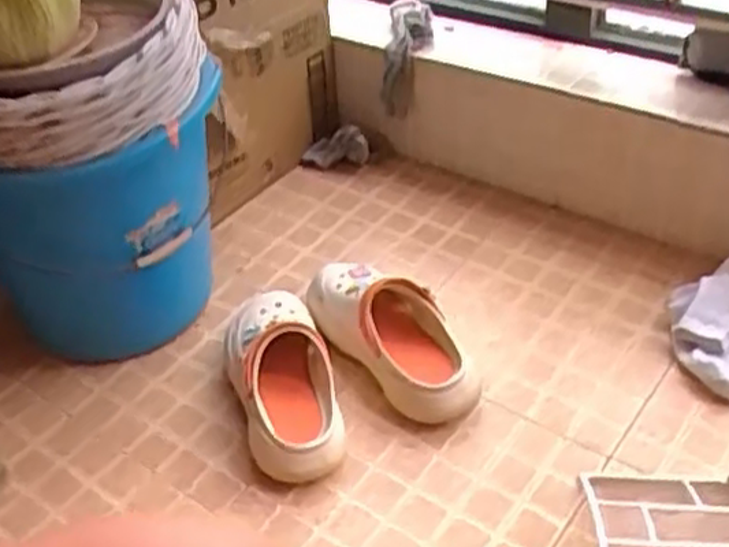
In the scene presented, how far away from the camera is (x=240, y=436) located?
1048mm

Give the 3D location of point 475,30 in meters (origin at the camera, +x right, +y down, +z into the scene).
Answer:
(0.164, -0.360, 1.352)

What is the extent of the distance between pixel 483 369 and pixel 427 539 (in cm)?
23.6

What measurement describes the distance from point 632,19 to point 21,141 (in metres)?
0.895

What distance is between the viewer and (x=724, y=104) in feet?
3.869

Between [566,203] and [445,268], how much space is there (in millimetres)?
221

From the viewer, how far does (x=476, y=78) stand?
4.205 feet

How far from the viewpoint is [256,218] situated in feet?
4.373

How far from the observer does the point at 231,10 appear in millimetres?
1146

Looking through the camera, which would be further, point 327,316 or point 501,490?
point 327,316

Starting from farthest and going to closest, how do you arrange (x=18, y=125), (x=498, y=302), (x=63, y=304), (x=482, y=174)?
1. (x=482, y=174)
2. (x=498, y=302)
3. (x=63, y=304)
4. (x=18, y=125)

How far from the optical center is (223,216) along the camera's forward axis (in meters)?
1.322

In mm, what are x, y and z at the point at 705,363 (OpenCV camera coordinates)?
(394, 103, 1085)

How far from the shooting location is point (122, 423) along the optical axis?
103.4 cm

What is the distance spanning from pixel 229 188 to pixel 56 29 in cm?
42.8

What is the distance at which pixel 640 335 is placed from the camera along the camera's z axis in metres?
1.149

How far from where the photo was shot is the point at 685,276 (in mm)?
1193

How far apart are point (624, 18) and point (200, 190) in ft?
2.198

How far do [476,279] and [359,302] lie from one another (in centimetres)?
19.0

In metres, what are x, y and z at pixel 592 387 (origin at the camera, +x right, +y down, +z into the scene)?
(0.269, 0.135, 1.098)

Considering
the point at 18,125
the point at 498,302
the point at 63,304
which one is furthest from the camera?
the point at 498,302

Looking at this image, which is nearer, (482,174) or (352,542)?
(352,542)
